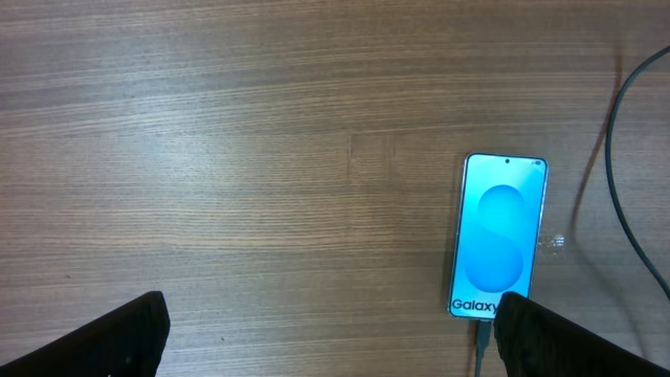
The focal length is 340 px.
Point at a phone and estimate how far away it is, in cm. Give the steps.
Position in the image: (504, 189)
Endpoints: (488, 318), (507, 156)
Size in pixels = √((507 − 488)² + (318 − 156)²) = 163 px
True size ≈ 14.3 cm
Depth = focal length × true size / size in pixels = 340 × 14.3 / 163 = 29.8 cm
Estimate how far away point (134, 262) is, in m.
0.30
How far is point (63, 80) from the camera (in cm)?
28.4
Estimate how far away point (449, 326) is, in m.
0.31
